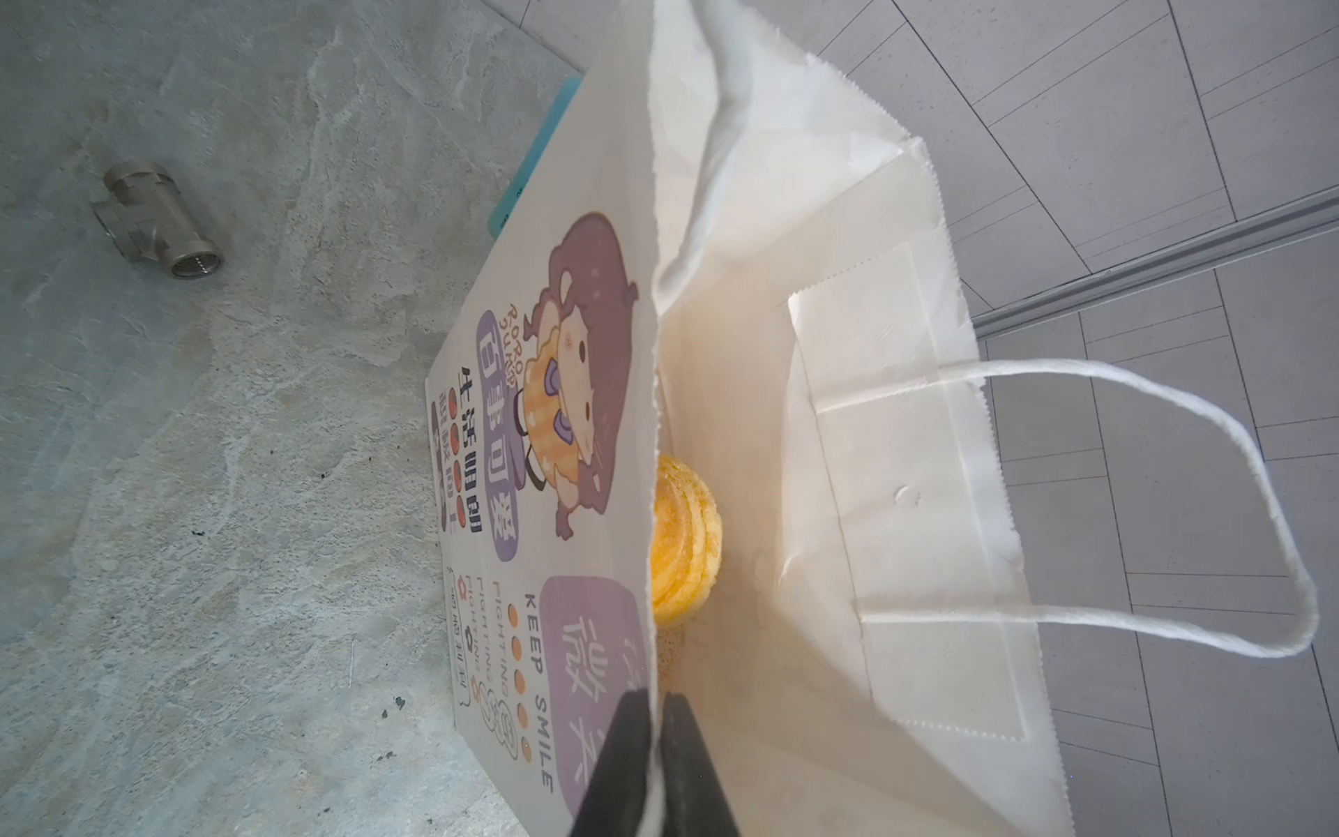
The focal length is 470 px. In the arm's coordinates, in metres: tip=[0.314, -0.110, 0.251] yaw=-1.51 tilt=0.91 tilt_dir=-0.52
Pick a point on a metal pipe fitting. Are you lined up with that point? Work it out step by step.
Metal pipe fitting: at (155, 231)
Where the gripper would land if lowered vertically: (588, 685)
Gap right in the picture ≈ -0.142 m
Gap up in the picture ≈ 0.180 m
Picture right, in the arm's axes = (cos(yaw), sin(yaw)) = (cos(-1.51), sin(-1.51)) = (0.061, -0.998)
Picture up, in the arm's axes = (-sin(yaw), cos(yaw)) = (0.998, 0.061)
Move = gap right * picture right + gap up * picture up = -0.142 * (0.061, -0.998) + 0.180 * (0.998, 0.061) = (0.171, 0.153) m
Target = tip + move = (0.314, -0.110) + (0.171, 0.153) = (0.485, 0.043) m
Distance to move = sqrt(0.171^2 + 0.153^2) = 0.229 m
Lined up (within 0.02 m)? 0.229 >= 0.02, so no
